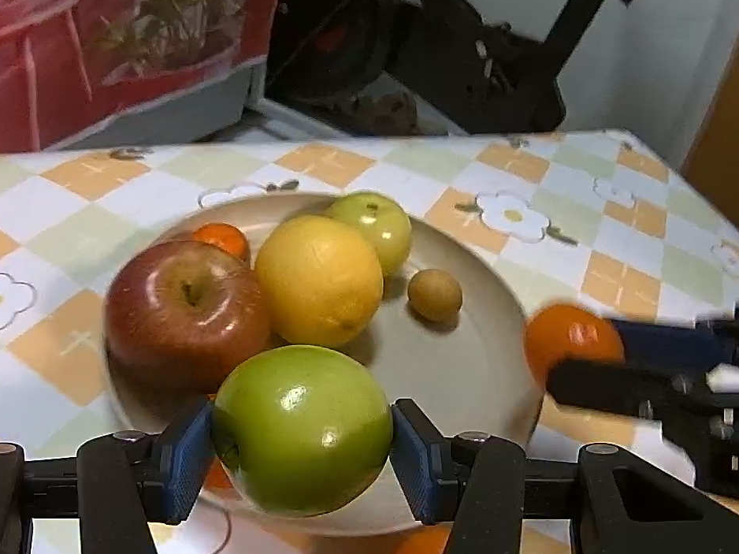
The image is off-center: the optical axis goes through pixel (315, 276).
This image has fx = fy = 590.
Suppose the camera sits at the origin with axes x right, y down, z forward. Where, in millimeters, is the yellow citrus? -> (9, 3, 239)
